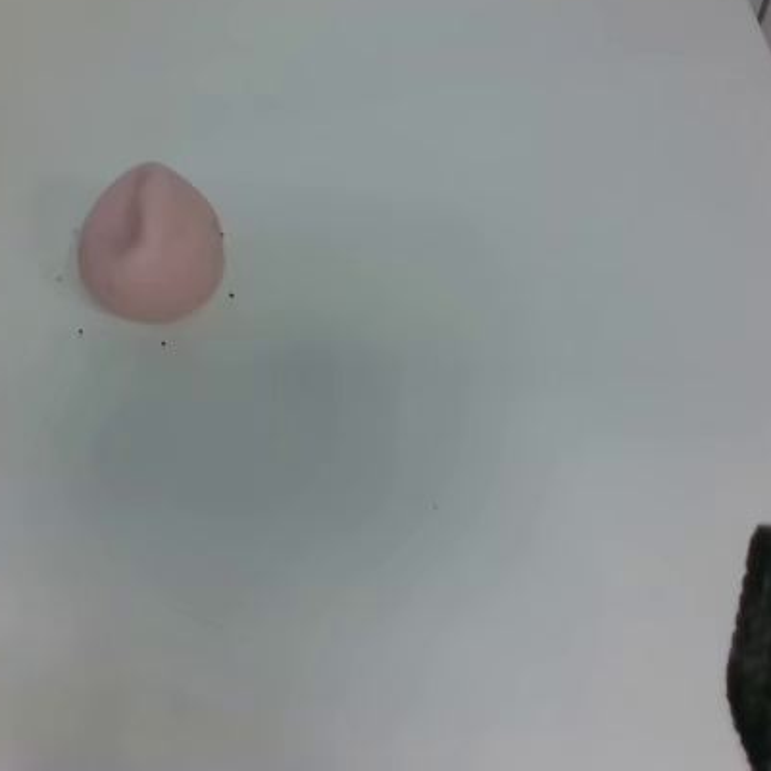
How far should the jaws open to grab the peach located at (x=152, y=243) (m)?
approx. 0.063 meters

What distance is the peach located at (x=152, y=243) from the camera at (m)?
approx. 0.471 meters

